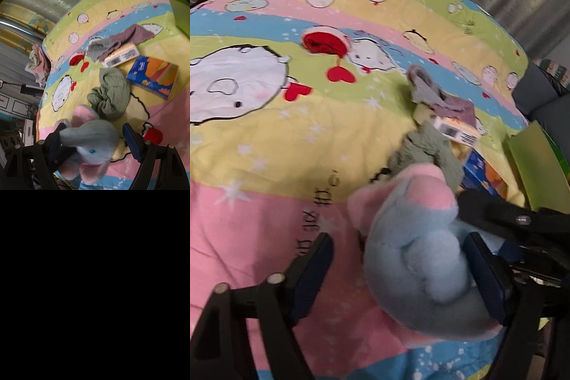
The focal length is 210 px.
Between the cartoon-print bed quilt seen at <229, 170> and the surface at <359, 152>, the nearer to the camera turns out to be the cartoon-print bed quilt seen at <229, 170>.
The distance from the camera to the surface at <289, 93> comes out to 0.19 metres.
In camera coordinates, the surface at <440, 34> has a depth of 0.46 metres.
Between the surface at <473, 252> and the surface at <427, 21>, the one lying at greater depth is the surface at <427, 21>.
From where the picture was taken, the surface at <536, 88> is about 0.64 metres away.
